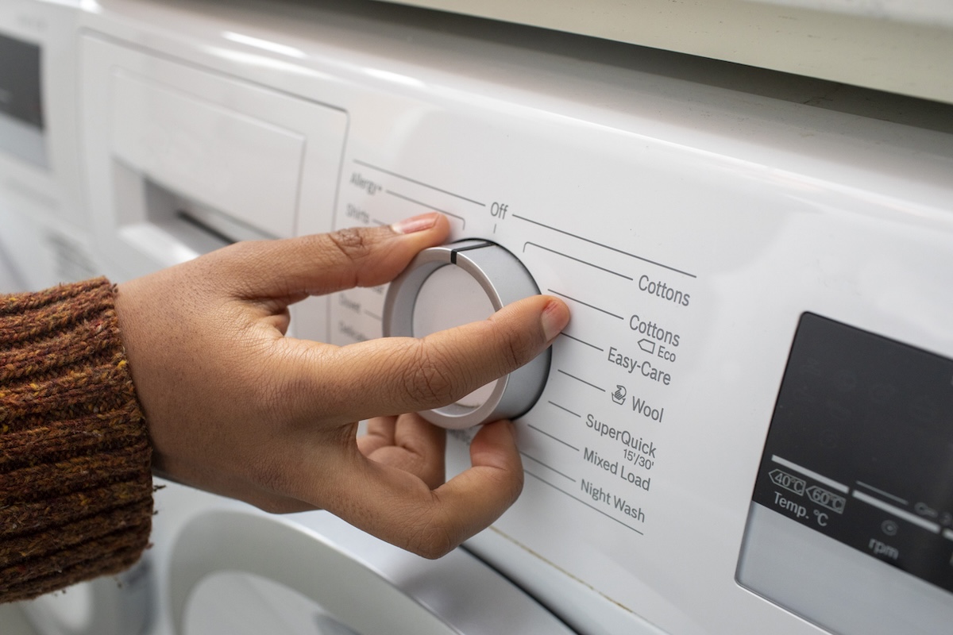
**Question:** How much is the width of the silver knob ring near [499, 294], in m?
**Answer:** The silver knob ring near [499, 294]: about 0.050 m.

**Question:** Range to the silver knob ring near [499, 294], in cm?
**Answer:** Around 26.9 cm.

